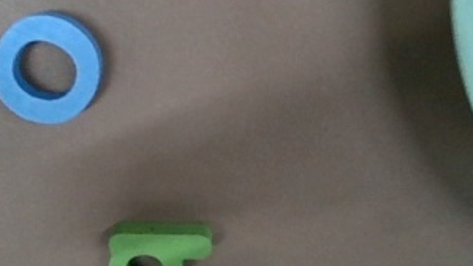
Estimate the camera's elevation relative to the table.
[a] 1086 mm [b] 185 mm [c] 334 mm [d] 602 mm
b

